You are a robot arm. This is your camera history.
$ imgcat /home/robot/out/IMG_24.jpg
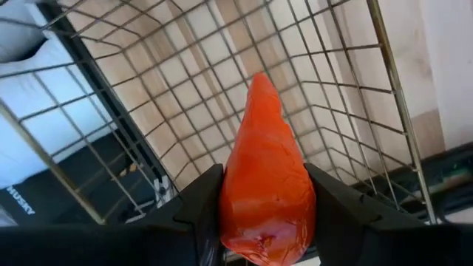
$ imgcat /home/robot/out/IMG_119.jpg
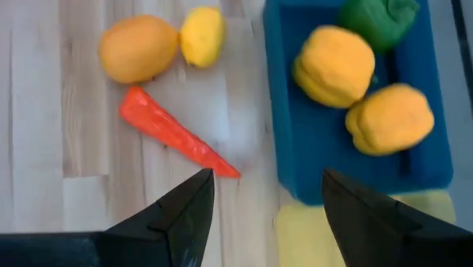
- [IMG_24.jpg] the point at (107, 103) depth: 267 mm
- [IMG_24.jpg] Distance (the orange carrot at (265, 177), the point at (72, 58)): 266 mm
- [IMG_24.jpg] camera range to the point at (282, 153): 98 mm
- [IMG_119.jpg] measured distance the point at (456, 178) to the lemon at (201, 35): 392 mm
